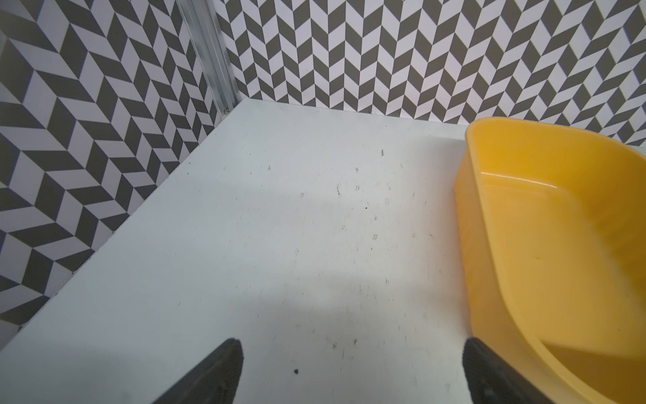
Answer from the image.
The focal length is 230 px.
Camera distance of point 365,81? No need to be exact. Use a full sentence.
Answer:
The z-distance from the camera to point 365,81 is 41 centimetres.
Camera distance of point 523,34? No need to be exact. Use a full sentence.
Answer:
The z-distance from the camera to point 523,34 is 33 centimetres.
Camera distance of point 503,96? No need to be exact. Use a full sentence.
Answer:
The z-distance from the camera to point 503,96 is 39 centimetres.
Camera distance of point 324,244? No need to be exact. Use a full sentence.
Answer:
The z-distance from the camera to point 324,244 is 25 centimetres.
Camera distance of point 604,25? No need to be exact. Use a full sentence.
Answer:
The z-distance from the camera to point 604,25 is 31 centimetres.
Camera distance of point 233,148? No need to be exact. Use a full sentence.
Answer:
The z-distance from the camera to point 233,148 is 36 centimetres.
